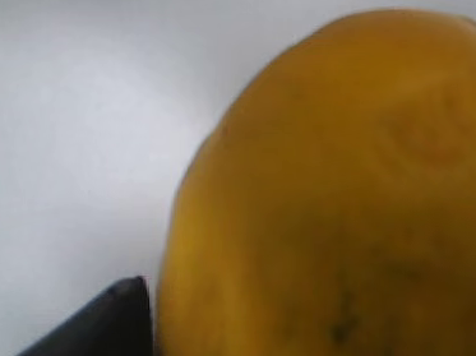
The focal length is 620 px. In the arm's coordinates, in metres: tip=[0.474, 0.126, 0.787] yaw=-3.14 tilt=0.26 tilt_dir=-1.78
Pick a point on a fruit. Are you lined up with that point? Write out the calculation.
Fruit: at (332, 311)
Spot straight below the gripper: (327, 329)
Gap right in the image ≈ -0.002 m
Gap up in the image ≈ 0.017 m
Image right, in the arm's axes = (cos(yaw), sin(yaw)) = (cos(-3.14), sin(-3.14)) = (-1.000, -0.002)
Image up, in the arm's axes = (-sin(yaw), cos(yaw)) = (0.002, -1.000)
Move = gap right × image right + gap up × image up = -0.002 × (-1.000, -0.002) + 0.017 × (0.002, -1.000) = (0.002, -0.017) m
Goal = tip + move = (0.474, 0.126) + (0.002, -0.017) = (0.476, 0.109) m
Length of the move = √(0.002² + (-0.017)²) = 0.017 m
Lined up (within 0.02 m)? 0.017 < 0.02, so yes
